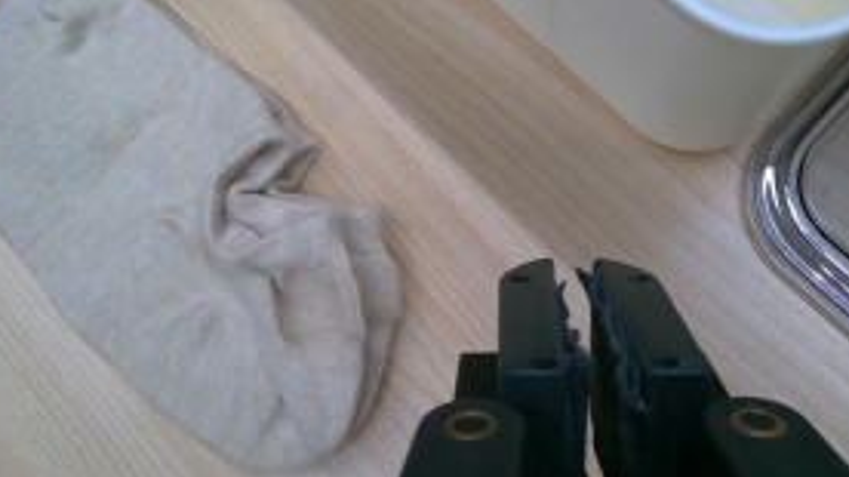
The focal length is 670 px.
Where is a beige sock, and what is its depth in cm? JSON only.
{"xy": [130, 161], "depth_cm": 20.3}
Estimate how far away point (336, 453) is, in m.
0.185
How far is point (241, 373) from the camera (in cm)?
19.0
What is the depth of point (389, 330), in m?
0.190
